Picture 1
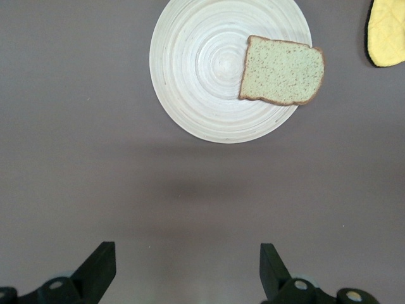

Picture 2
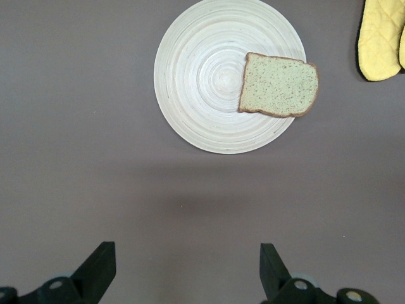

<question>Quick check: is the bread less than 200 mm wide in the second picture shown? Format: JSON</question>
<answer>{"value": true}</answer>
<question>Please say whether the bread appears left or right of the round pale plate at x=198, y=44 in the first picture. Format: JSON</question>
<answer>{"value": "right"}</answer>
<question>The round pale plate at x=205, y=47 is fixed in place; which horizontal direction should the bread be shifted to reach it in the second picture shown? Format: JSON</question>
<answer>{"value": "left"}</answer>
